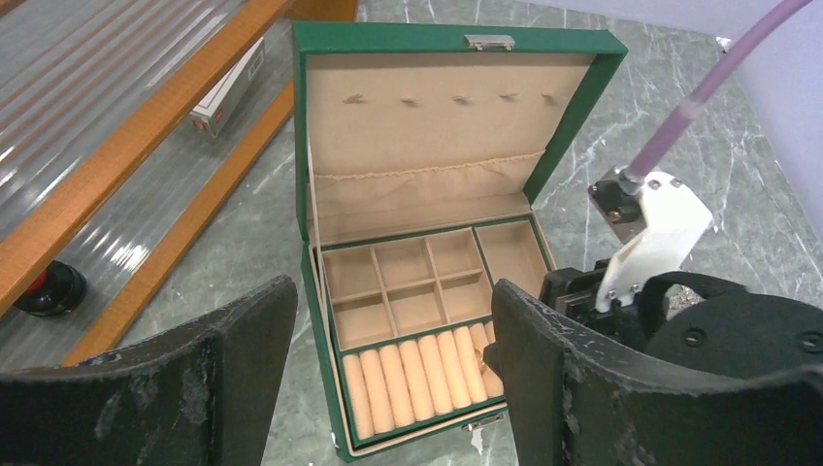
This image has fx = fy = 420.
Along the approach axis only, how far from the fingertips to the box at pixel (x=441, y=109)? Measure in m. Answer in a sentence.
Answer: Only counting the approach direction, the box at pixel (x=441, y=109) is forward of the fingertip plane by 0.184 meters.
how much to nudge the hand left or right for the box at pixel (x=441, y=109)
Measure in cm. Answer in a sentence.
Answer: Lining my fingers up with the box at pixel (x=441, y=109) takes a sideways move of 2.7 centimeters right.
